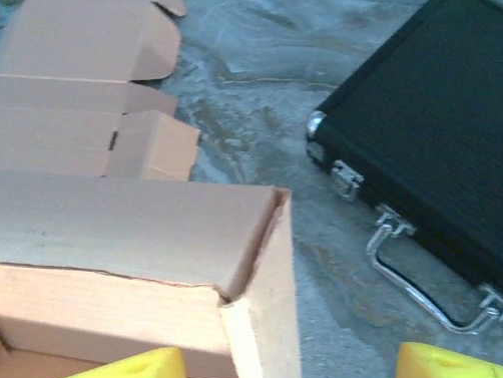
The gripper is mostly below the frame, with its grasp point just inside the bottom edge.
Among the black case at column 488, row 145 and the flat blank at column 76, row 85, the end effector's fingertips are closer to the black case.
